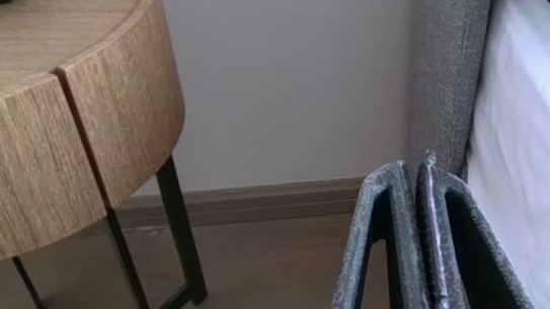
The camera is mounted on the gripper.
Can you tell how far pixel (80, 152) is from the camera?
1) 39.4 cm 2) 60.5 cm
2)
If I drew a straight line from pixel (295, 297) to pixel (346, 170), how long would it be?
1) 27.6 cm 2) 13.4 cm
1)
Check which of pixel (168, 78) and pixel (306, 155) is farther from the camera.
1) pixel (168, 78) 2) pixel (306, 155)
2)
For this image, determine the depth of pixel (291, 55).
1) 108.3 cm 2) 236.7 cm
1)
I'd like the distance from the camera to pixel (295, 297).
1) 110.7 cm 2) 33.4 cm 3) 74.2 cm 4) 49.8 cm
1)
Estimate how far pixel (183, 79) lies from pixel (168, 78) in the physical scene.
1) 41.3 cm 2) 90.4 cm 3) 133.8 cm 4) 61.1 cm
1)
